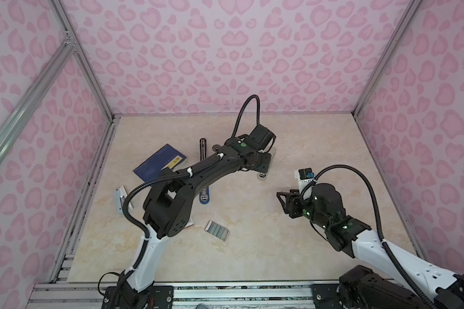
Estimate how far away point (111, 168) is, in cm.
104.3
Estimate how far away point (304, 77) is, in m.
1.111
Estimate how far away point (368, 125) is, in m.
1.207
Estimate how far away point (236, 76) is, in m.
1.107
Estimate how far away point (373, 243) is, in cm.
56.3
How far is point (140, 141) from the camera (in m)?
1.131
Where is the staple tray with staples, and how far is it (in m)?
(213, 228), 0.884 m
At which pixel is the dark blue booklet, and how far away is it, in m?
(170, 157), 1.061 m
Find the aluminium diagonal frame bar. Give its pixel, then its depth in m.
(65, 52), 0.876 m
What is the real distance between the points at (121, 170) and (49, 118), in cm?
31.7
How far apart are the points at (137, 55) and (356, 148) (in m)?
0.991
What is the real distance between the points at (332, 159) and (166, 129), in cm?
73.3
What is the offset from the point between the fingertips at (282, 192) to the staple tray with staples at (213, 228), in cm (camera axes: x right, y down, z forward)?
-23.2, 12.8, 2.4
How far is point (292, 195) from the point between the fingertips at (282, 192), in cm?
9.0
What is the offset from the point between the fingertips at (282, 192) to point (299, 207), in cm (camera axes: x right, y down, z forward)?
2.4, 2.1, -10.6
